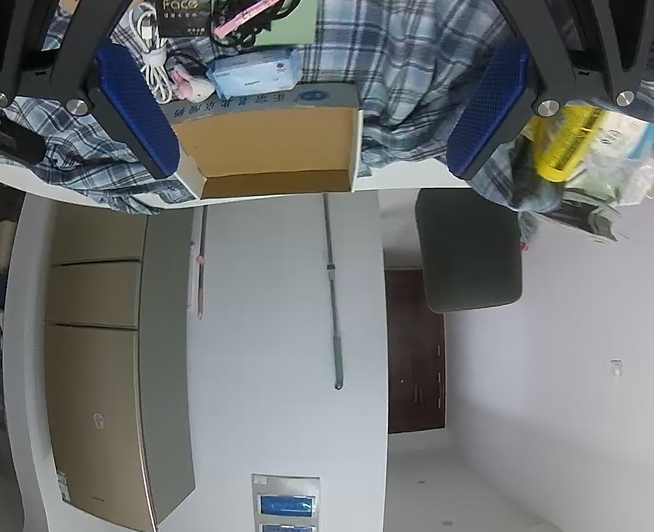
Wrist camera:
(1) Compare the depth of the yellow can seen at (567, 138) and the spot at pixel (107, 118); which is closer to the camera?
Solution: the spot at pixel (107, 118)
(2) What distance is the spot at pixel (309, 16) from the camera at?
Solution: 0.212 m
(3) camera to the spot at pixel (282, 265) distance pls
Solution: 1.536 m
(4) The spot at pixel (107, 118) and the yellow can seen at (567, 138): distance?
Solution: 0.320 m
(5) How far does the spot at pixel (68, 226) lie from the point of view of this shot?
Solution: 1.073 m
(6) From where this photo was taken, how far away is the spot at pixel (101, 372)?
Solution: 0.924 m
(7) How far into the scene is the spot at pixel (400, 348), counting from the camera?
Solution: 3.914 m
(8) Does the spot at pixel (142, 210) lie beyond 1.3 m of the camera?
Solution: no
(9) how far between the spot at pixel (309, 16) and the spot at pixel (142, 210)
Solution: 0.514 m
